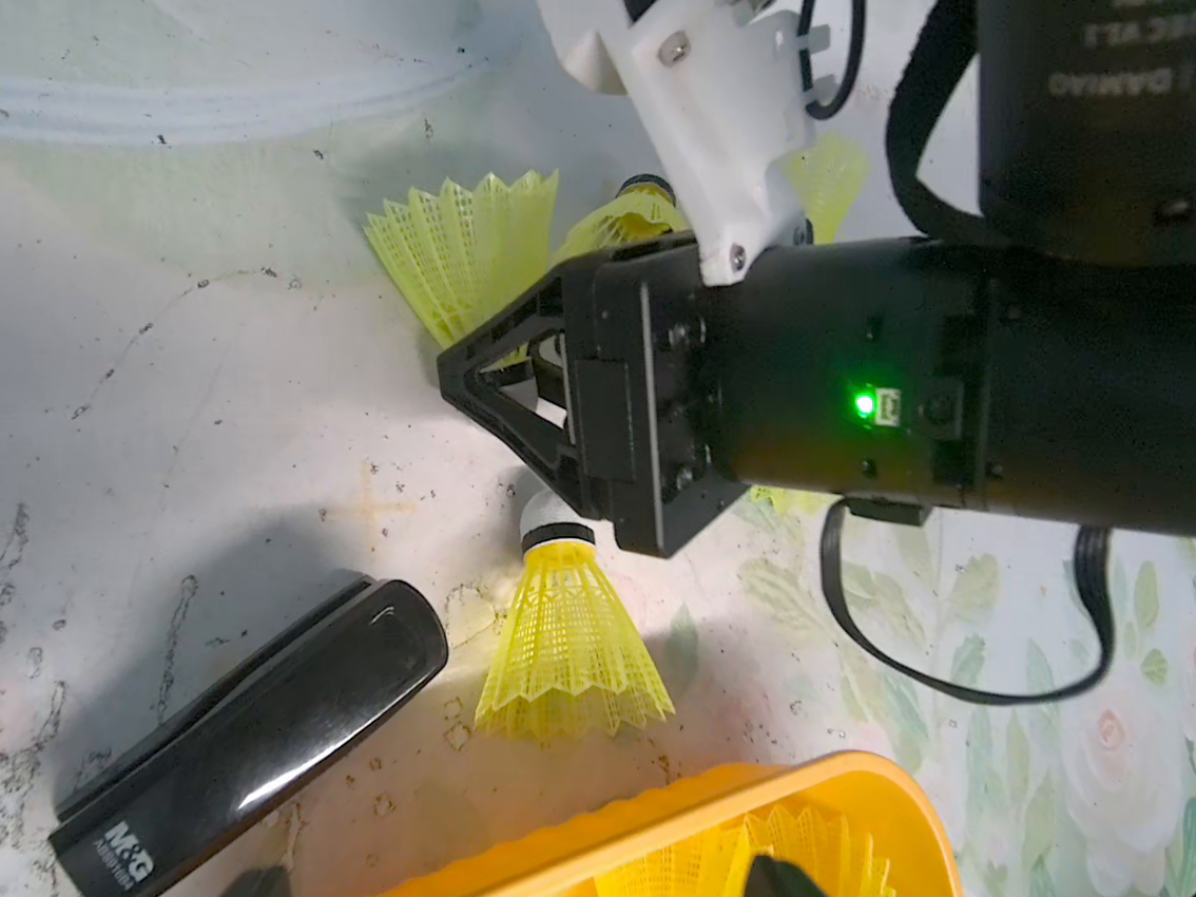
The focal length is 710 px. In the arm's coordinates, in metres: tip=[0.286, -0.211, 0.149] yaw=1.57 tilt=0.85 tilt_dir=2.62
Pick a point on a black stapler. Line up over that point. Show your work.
Black stapler: at (251, 740)
Going straight down, the gripper lands at: (329, 772)
Gap right in the image ≈ -0.018 m
Gap up in the image ≈ 0.008 m
Image right, in the arm's axes = (cos(yaw), sin(yaw)) = (cos(1.57), sin(1.57)) = (0.001, 1.000)
Image up, in the arm's axes = (-sin(yaw), cos(yaw)) = (-1.000, 0.001)
Move = gap right × image right + gap up × image up = -0.018 × (0.001, 1.000) + 0.008 × (-1.000, 0.001) = (-0.008, -0.018) m
New position = tip + move = (0.286, -0.211) + (-0.008, -0.018) = (0.278, -0.229) m
Length of the move = √((-0.008)² + (-0.018)²) = 0.01970 m
Already lined up (within 0.02 m)? 0.01970 < 0.02, so yes
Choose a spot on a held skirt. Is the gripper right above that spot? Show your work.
Held skirt: at (467, 259)
Going straight down, the gripper lands at: (329, 772)
Gap right in the image ≈ 0.042 m
Gap up in the image ≈ 0.149 m
Image right, in the arm's axes = (cos(yaw), sin(yaw)) = (cos(1.57), sin(1.57)) = (0.001, 1.000)
Image up, in the arm's axes = (-sin(yaw), cos(yaw)) = (-1.000, 0.001)
Move = gap right × image right + gap up × image up = 0.042 × (0.001, 1.000) + 0.149 × (-1.000, 0.001) = (-0.149, 0.042) m
New position = tip + move = (0.286, -0.211) + (-0.149, 0.042) = (0.137, -0.169) m
Length of the move = √((-0.149)² + 0.042²) = 0.155 m
Lined up (within 0.02 m)? 0.155 ≥ 0.02, so no
